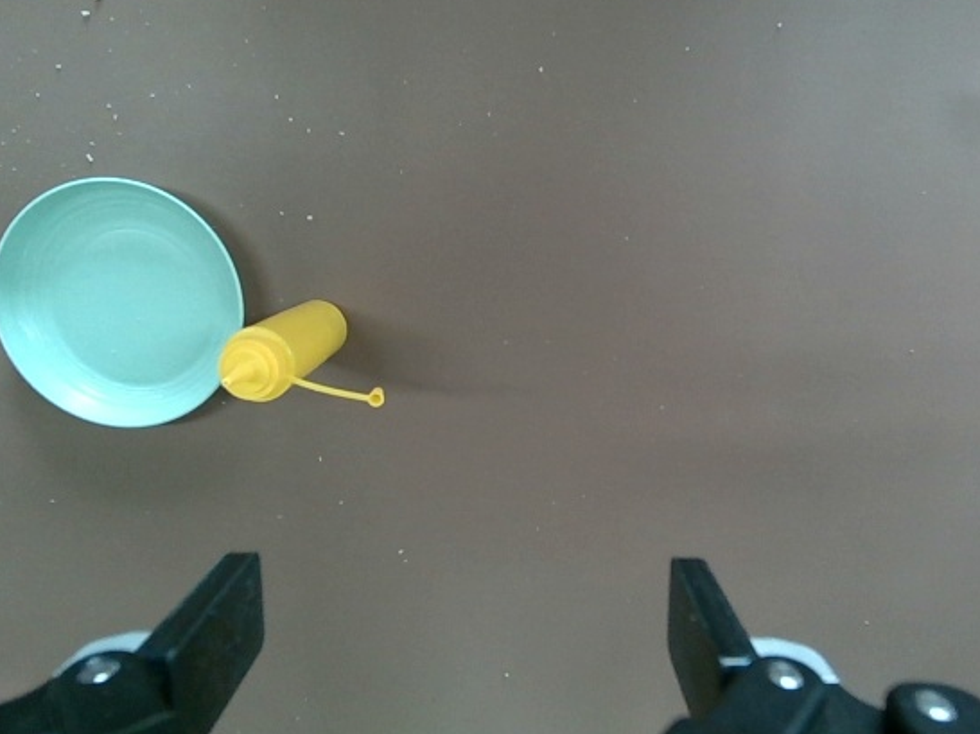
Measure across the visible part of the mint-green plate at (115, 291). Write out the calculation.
Real size ≈ 19.6 cm
Edges: (70, 411), (158, 189)
Apparent size = sqrt((158 - 70)^2 + (411 - 189)^2) = 239 px
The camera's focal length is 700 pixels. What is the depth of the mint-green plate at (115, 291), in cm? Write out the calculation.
Distance from the camera = focal length * real size / apparent size = 700 * 19.6 / 239 = 57.4 cm
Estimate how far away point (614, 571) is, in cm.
60.8
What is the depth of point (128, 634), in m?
0.618
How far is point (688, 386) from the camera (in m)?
0.579
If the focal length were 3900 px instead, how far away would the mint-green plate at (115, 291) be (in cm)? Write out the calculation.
Distance from the camera = focal length * real size / apparent size = 3900 * 19.6 / 239 = 319.8 cm
